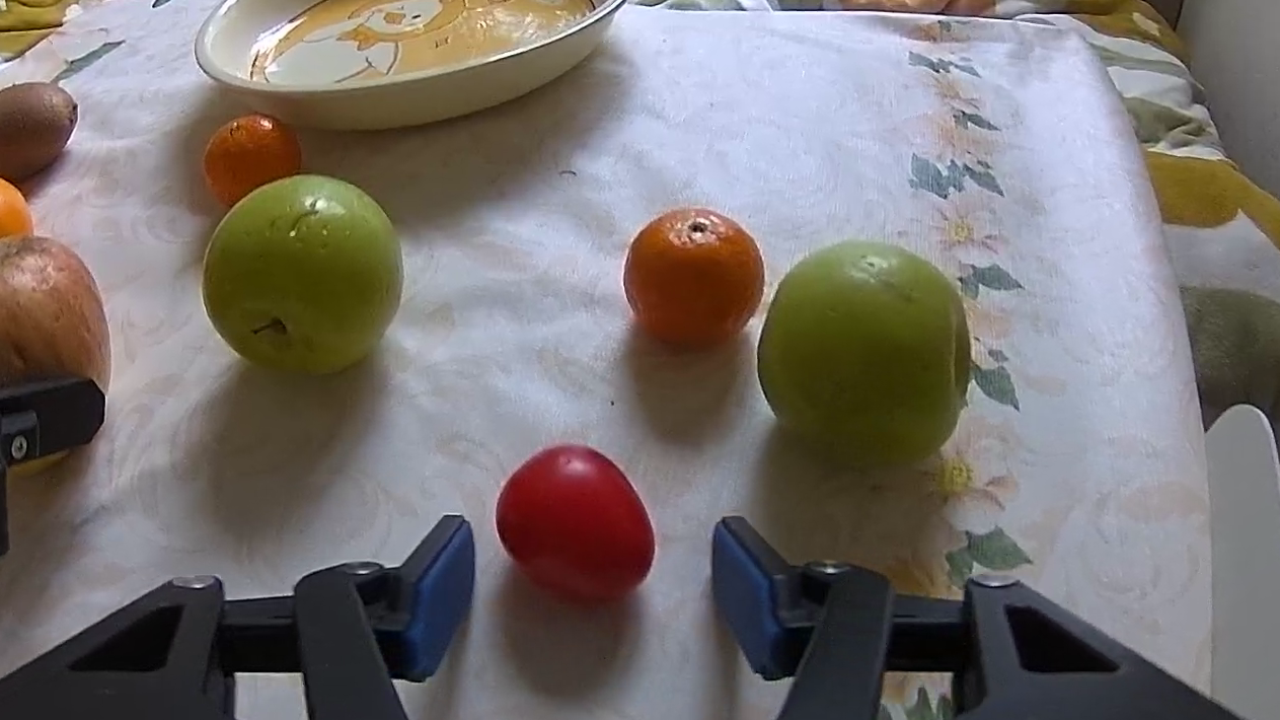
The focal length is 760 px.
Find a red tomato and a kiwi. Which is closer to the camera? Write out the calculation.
Red tomato: at (575, 524), depth ~ 14.6 cm
Kiwi: at (22, 126), depth ~ 26.5 cm
Comparison: 14.6 < 26.5
Answer: red tomato
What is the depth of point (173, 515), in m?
0.171
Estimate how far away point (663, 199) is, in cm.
24.1
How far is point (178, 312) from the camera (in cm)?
21.9
